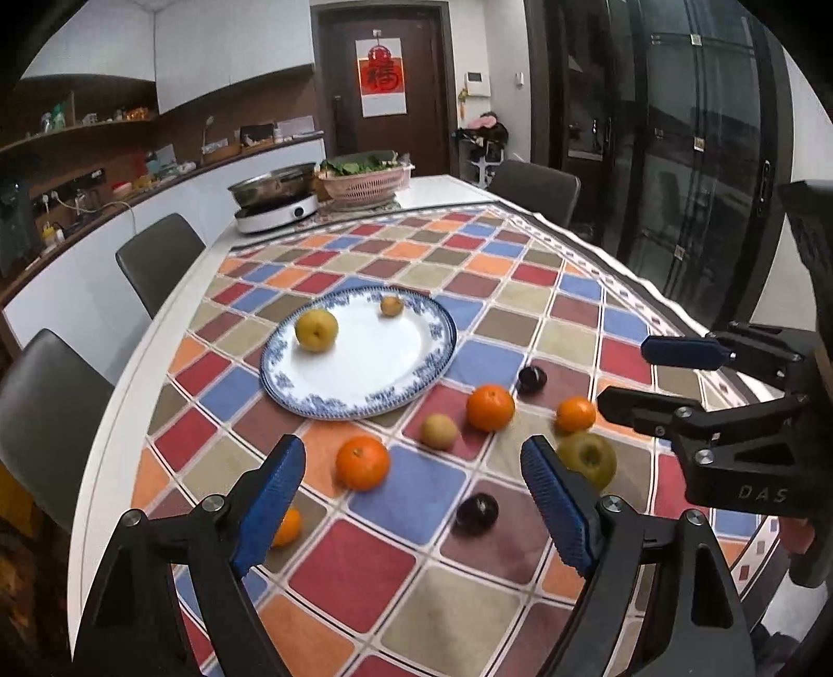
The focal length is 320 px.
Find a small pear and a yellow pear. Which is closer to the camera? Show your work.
Small pear: pixel (439, 431), depth ≈ 23.9 cm
Yellow pear: pixel (316, 329), depth ≈ 32.5 cm
Comparison: 23.9 < 32.5
Closer to the camera: small pear
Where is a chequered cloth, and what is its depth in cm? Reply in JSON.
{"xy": [365, 573], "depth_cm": 17.5}
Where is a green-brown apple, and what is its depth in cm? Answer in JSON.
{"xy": [591, 459], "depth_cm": 18.4}
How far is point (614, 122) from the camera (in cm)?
103.6
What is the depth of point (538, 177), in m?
0.757
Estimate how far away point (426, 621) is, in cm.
14.8
